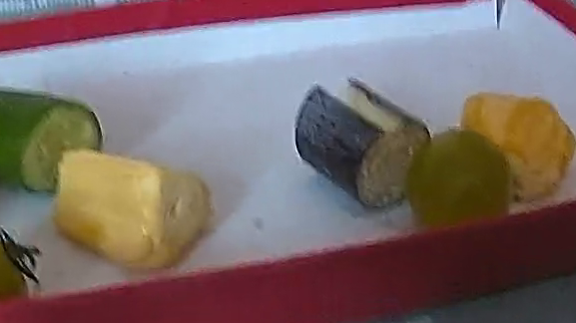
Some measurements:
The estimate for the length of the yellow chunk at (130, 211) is 48 mm.
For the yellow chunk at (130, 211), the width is 31 mm.
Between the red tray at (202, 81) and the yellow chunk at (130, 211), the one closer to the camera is the yellow chunk.
